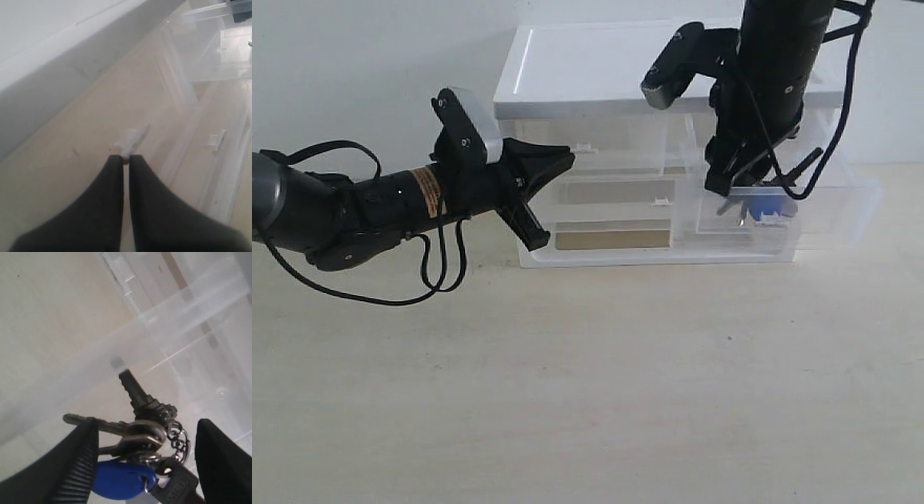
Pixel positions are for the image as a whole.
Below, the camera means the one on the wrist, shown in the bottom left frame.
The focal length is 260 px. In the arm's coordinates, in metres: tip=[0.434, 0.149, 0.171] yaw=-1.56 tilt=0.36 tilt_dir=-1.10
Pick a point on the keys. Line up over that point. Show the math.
Keys: pixel (142, 433)
Where the gripper would land: (141, 422)
Offset right in the picture: about 0.001 m
Offset up in the picture: about -0.006 m
Picture right, in the arm's axes = (cos(yaw), sin(yaw)) = (cos(-1.56), sin(-1.56)) = (0.011, -1.000)
Picture up, in the arm's axes = (-sin(yaw), cos(yaw)) = (1.000, 0.011)
Move = offset right * picture right + offset up * picture up = 0.001 * (0.011, -1.000) + (-0.006) * (1.000, 0.011) = (-0.006, -0.001) m
New position = tip + move = (0.434, 0.149) + (-0.006, -0.001) = (0.428, 0.148) m
Distance to move = sqrt((-0.006)^2 + (-0.001)^2) = 0.006 m
Lined up before the move (within 0.02 m)? 0.006 < 0.02, so yes
